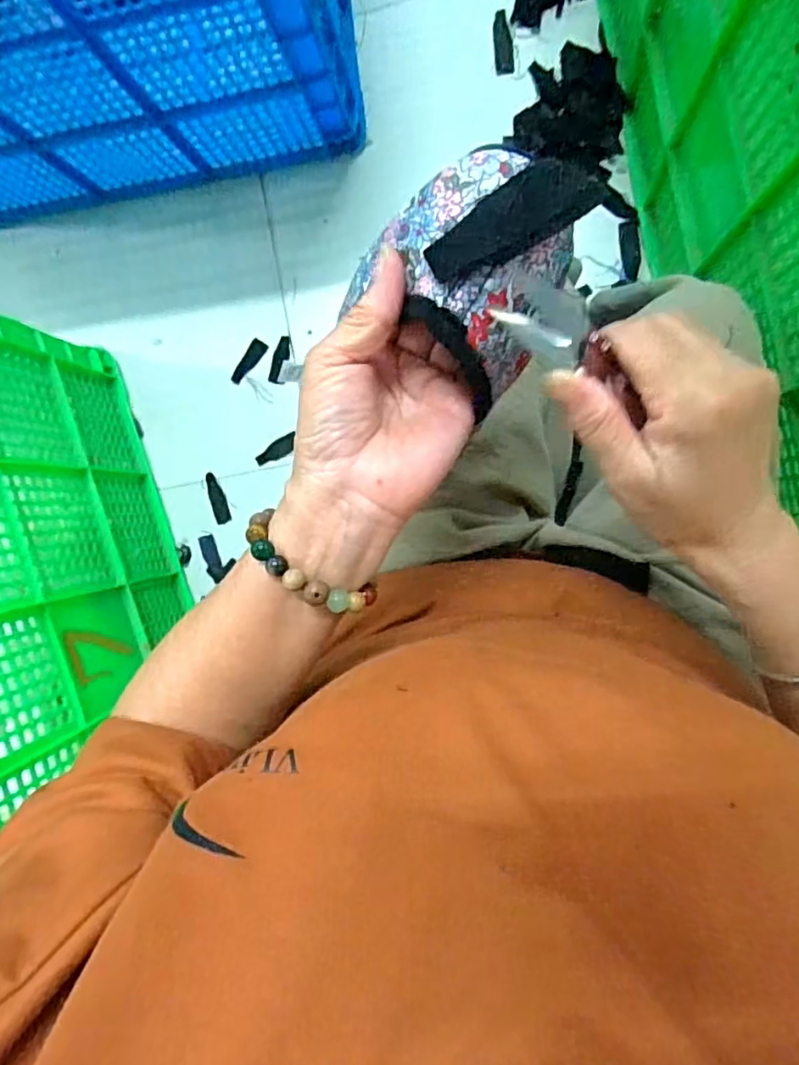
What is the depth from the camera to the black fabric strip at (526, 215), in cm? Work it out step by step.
Edge pixels: (438, 282), (587, 172)
Actual size parallel to the image plane ≈ 7.2 cm
Apparent size = √((587 - 438)² + (282 - 172)²) = 185 px
Focal length ≈ 620 px
Depth = focal length × actual size / apparent size = 620 × 7.2 / 185 = 24.1 cm
